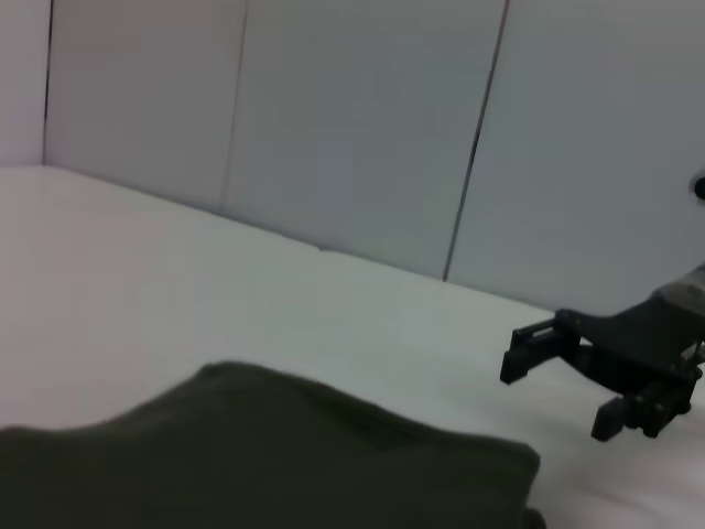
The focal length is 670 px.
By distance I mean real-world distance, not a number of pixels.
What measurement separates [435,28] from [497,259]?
30.1cm

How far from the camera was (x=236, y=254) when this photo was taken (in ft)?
2.822

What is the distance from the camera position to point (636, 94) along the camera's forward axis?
0.762m

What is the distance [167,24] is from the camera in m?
1.012

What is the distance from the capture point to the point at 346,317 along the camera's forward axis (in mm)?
699

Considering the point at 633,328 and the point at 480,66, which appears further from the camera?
the point at 480,66

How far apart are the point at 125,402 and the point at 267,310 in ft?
0.775

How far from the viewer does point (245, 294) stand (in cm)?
71.5

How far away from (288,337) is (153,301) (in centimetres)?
14.1

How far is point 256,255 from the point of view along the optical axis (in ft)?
2.856

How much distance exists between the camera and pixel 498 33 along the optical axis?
81.1 centimetres

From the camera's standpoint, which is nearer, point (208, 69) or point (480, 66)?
point (480, 66)

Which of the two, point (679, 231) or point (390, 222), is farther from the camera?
point (390, 222)

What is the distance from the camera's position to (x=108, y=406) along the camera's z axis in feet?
1.486

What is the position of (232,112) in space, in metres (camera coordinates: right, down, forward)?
(-0.165, -0.231, 0.994)

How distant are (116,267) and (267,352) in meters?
0.247

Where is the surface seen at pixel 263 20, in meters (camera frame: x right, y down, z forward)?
(-0.113, -0.348, 0.944)
